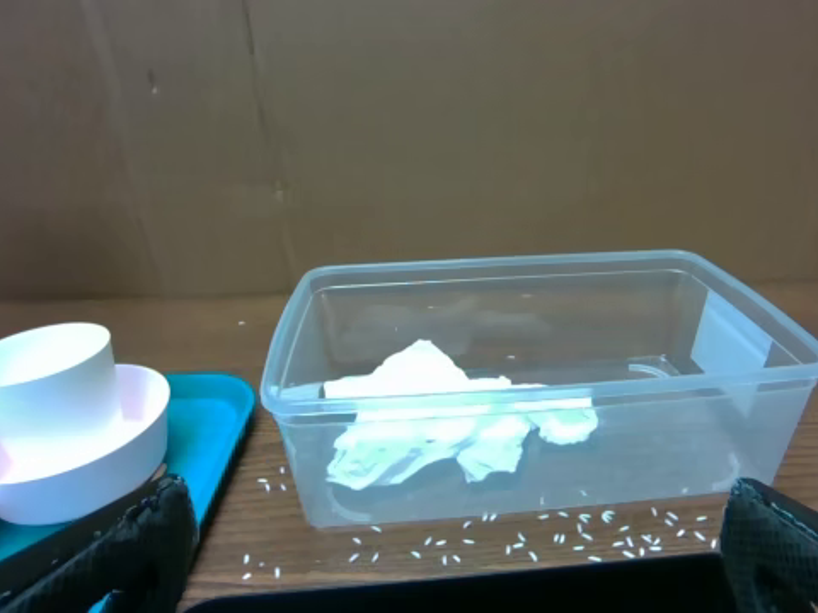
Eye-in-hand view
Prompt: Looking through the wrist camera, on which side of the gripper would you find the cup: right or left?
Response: left

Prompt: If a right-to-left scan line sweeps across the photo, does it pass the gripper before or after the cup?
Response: before

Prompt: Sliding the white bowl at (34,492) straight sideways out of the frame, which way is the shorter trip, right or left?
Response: left

